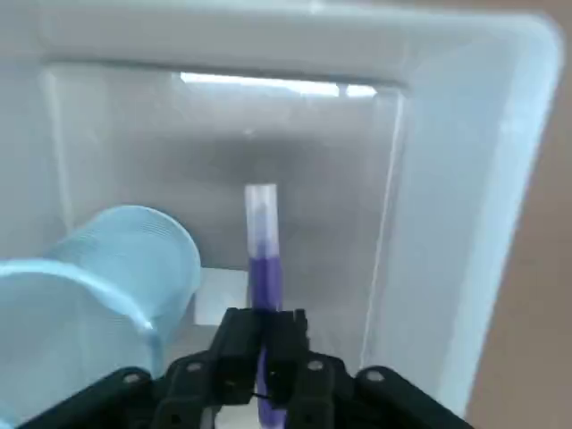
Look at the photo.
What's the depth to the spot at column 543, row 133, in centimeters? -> 22.5
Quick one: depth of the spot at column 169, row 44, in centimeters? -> 19.8
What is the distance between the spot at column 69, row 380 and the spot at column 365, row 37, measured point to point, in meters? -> 0.302
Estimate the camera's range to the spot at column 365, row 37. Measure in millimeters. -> 203
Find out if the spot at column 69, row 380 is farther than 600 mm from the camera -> No.
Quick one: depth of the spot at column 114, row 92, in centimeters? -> 20.4
